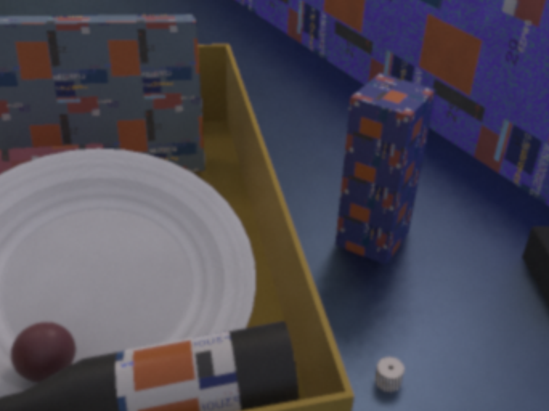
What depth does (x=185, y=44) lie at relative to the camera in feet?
2.58

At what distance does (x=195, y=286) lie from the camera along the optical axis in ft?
1.87

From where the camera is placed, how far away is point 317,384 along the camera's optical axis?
54.2 centimetres

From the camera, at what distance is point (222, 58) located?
926 millimetres

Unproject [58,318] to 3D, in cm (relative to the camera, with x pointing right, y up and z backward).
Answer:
(-16.7, -8.8, -54.0)

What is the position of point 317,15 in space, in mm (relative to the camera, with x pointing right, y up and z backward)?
(76, 339, -1167)

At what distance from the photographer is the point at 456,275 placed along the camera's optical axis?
2.385 ft

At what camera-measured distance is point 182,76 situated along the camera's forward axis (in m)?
0.80

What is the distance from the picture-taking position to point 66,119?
0.80 m

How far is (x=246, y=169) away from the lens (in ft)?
2.73
